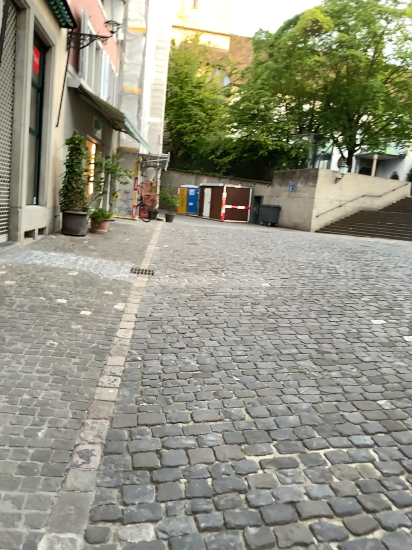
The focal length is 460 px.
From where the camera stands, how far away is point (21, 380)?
3102mm

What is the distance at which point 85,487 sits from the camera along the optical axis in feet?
7.17

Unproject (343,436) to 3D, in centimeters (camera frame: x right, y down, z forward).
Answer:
(82, 97, 273)

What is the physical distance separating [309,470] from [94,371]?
1721mm

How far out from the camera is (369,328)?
4.83 metres

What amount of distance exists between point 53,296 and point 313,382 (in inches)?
117

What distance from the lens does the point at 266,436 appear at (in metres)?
2.70

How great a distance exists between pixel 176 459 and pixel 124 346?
164 cm

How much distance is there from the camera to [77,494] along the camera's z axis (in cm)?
213

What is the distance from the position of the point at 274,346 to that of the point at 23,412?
2.26 metres

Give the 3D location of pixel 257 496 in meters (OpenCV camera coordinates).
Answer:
(0.24, 1.07, 2.19)

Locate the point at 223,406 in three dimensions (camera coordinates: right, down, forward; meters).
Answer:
(0.11, 0.88, 3.04)

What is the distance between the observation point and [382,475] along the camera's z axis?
2381mm

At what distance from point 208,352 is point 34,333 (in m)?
1.51

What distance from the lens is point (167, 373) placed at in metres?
3.48

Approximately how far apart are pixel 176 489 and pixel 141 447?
0.40 m

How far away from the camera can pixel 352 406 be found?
310 centimetres

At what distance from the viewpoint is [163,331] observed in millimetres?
4438
